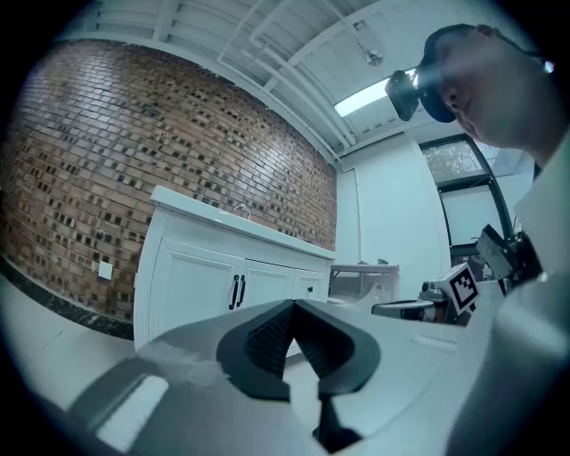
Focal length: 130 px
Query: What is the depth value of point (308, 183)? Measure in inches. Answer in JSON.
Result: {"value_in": 63.6}
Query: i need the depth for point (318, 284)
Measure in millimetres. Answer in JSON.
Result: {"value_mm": 790}
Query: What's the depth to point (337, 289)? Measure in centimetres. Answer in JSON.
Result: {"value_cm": 151.3}
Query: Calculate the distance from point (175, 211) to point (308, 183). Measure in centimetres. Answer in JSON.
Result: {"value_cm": 149.0}
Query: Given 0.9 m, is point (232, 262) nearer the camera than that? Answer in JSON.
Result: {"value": true}
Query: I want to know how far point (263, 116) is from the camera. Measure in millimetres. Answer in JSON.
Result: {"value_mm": 1294}
